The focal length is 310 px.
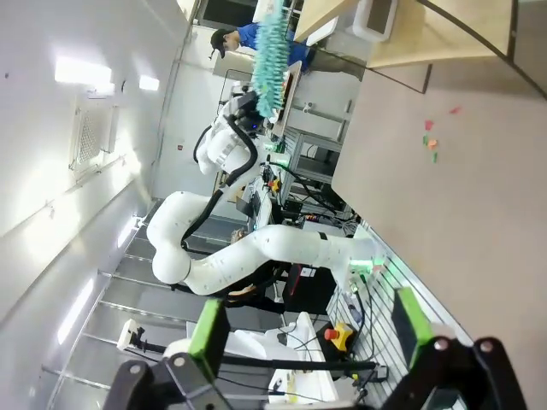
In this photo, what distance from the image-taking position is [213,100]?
546.2 cm

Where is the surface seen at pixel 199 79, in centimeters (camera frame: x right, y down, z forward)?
(-123.4, -245.6, 525.3)

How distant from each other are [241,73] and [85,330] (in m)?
4.801

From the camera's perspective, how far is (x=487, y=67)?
429mm

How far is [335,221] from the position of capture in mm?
2466

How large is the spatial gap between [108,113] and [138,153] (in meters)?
1.508

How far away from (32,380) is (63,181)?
1790mm

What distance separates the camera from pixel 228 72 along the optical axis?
5241 mm

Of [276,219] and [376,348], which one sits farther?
[276,219]

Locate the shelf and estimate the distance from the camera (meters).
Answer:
[410, 35], 0.442 meters

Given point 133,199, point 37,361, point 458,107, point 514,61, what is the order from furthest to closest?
1. point 133,199
2. point 37,361
3. point 458,107
4. point 514,61

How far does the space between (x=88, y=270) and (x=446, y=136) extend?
145.26 inches

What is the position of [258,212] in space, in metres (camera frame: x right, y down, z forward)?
(-0.075, -0.007, 2.750)

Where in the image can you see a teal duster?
[272, 38]

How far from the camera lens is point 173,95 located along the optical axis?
5302 millimetres

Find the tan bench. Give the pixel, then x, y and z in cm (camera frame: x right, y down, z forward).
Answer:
(461, 196), at (35.2, -2.9, 48.6)

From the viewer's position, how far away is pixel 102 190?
10.621ft

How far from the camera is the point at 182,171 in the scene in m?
5.936

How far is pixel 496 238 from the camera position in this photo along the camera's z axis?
39.3cm

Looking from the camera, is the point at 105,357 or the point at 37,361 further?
the point at 105,357
